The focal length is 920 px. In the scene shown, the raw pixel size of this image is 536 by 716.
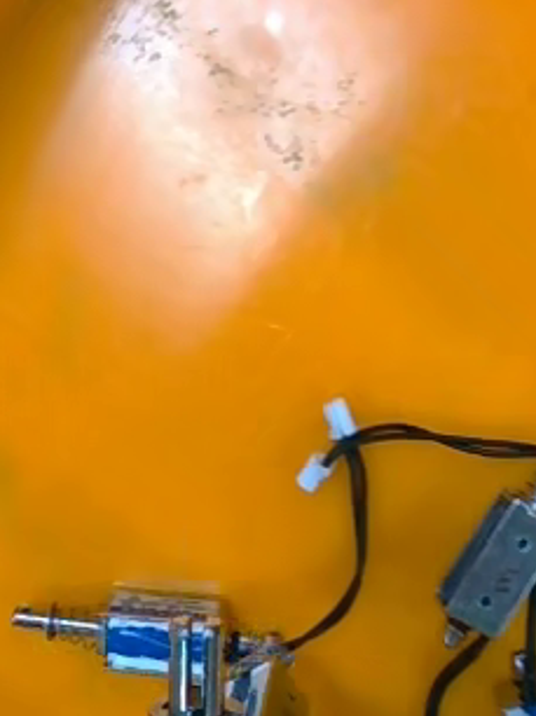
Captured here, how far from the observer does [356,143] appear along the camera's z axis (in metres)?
0.210

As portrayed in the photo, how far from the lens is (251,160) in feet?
0.693

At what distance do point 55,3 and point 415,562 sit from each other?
150 mm

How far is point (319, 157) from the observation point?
0.211m

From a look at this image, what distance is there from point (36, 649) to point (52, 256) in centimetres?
9.7

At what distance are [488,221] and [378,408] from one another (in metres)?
0.047

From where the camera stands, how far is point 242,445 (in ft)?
0.707

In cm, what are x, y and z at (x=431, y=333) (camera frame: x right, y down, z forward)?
(3.6, -0.5, 21.2)

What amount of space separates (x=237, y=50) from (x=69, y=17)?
3.8 centimetres

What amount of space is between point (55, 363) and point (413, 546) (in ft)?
0.310

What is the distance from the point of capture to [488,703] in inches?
8.57

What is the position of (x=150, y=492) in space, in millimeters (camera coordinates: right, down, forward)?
(-28, 32, 217)

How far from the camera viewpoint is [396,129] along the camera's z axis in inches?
8.26

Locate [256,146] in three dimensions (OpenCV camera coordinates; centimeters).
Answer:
(-0.3, -4.6, 21.1)

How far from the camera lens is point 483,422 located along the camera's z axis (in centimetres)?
21.3

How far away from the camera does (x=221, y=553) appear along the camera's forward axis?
218mm

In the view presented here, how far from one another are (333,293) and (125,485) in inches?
2.60

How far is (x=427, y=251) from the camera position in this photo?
211 mm
